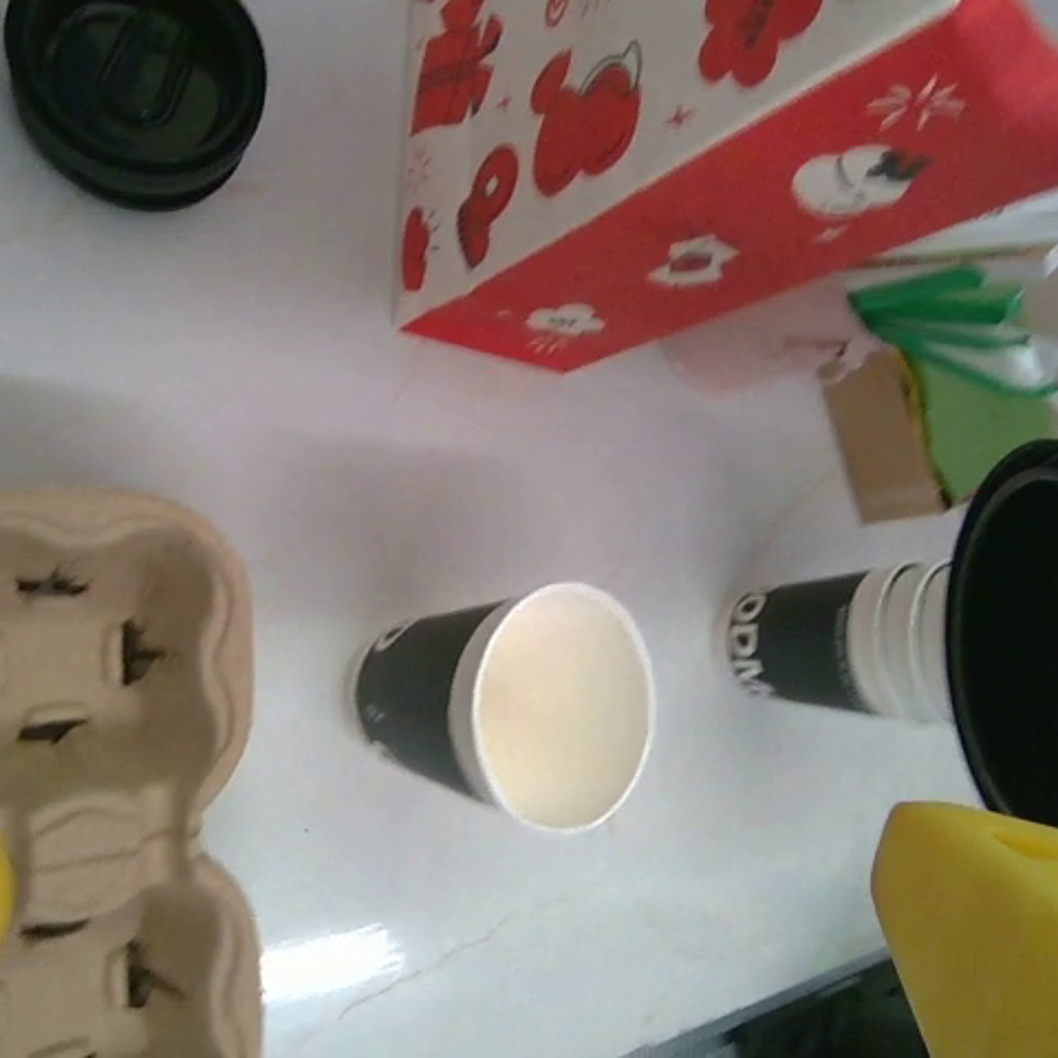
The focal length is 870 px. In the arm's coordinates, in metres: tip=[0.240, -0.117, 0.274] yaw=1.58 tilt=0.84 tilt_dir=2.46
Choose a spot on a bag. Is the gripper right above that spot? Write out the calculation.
Bag: at (688, 166)
Where the gripper would land: (31, 737)
Error right in the image ~ 0.160 m
Error up in the image ~ 0.179 m
Image right, in the arm's axes = (cos(yaw), sin(yaw)) = (cos(1.58), sin(1.58)) = (-0.009, 1.000)
Image up, in the arm's axes = (-sin(yaw), cos(yaw)) = (-1.000, -0.009)
Move = error right * image right + error up * image up = 0.160 * (-0.009, 1.000) + 0.179 * (-1.000, -0.009) = (-0.180, 0.158) m
Goal = tip + move = (0.240, -0.117) + (-0.180, 0.158) = (0.060, 0.041) m
Length of the move = sqrt((-0.180)**2 + 0.158**2) = 0.240 m
Lined up (within 0.02 m)? 0.240 >= 0.02, so no
